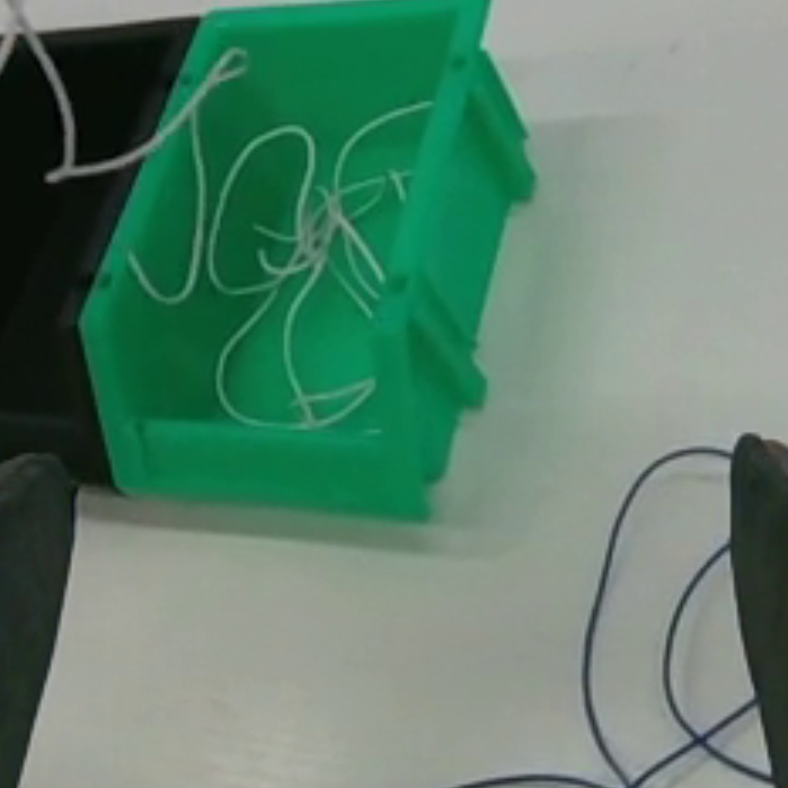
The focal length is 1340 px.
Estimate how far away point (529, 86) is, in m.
0.54
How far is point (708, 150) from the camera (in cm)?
49.2
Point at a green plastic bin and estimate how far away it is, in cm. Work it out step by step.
Position in the image: (184, 417)
Edges: (281, 506), (330, 5)
Apparent size = √((330 - 281)² + (506 - 5)²) = 503 px
Real size ≈ 18.5 cm
Distance = focal length · real size / apparent size = 1340 · 18.5 / 503 = 49.3 cm
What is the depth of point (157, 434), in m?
0.46
